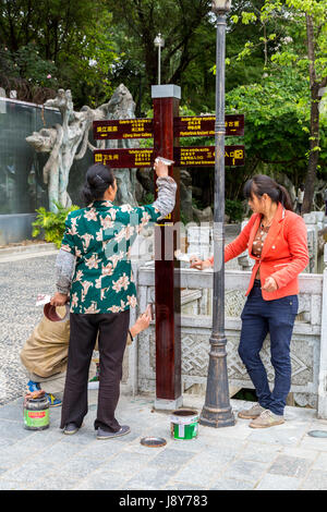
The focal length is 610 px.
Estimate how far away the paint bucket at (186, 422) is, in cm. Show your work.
Opposite edges: (184, 408), (184, 440)
Actual size: about 21.7 cm
Size in pixels = 440 - 408 = 32 px
Distance = focal length * actual size / size in pixels = 610 * 21.7 / 32 = 413.7 cm
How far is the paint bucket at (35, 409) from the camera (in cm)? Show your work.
Opposite edges: (34, 393), (34, 430)
Actual size: about 26.5 cm
Size in pixels = 430 - 393 = 37 px
Distance = focal length * actual size / size in pixels = 610 * 26.5 / 37 = 436.9 cm
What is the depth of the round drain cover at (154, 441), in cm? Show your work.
Opposite edges: (139, 442), (166, 442)
Actual size: about 18.2 cm
Size in pixels = 166 - 139 = 27 px
Distance = focal length * actual size / size in pixels = 610 * 18.2 / 27 = 411.2 cm
